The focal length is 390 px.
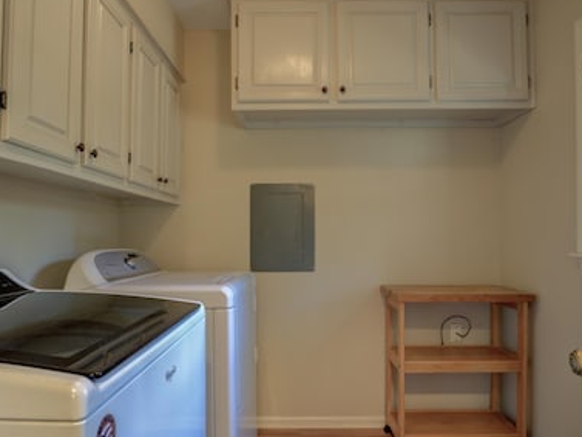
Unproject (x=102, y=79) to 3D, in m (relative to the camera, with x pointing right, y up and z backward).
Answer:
(-0.69, 0.50, -1.45)

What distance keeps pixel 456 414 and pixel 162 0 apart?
9.11 ft

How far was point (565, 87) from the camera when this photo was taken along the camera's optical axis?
1800 millimetres

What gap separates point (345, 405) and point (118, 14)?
7.49ft

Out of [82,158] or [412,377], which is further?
[412,377]

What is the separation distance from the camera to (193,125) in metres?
2.42

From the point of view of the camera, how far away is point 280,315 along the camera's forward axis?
234cm

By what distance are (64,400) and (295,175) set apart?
76.9 inches

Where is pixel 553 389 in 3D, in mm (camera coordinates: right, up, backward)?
(1263, -827, -1828)

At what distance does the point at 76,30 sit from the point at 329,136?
4.73ft

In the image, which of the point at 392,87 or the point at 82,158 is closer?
the point at 82,158

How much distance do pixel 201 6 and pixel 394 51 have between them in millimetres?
1088

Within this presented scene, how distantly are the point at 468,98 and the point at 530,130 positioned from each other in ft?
1.25

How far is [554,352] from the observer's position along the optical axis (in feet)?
5.94

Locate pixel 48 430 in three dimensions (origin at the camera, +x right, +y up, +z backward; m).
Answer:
(-0.33, -0.29, -0.52)

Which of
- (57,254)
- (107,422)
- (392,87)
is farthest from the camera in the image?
(392,87)

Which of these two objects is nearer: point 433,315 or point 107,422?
point 107,422

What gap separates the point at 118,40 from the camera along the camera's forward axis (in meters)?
1.58

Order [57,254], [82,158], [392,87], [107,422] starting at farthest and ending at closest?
[392,87]
[57,254]
[82,158]
[107,422]

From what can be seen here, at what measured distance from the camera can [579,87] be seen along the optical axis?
5.63ft

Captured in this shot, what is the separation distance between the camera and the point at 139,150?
5.81 ft

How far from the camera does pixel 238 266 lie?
237 cm

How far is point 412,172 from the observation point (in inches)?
93.5
